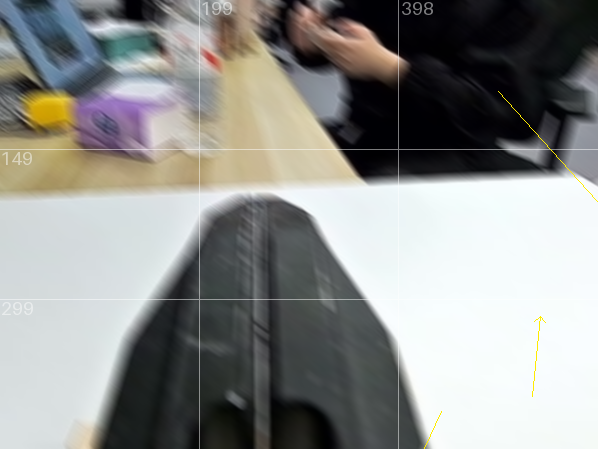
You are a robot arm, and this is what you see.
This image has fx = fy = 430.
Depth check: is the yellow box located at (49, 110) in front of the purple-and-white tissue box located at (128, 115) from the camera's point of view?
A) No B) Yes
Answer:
A)
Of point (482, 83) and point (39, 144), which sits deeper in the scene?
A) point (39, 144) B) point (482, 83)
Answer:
B)
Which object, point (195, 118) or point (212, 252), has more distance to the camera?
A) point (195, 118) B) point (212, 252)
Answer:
A)
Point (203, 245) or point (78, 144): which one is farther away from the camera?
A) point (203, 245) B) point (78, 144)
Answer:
B)
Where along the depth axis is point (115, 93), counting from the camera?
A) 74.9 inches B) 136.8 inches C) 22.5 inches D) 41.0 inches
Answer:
C)
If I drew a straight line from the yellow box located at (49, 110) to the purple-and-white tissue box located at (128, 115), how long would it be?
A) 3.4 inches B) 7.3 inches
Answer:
B)
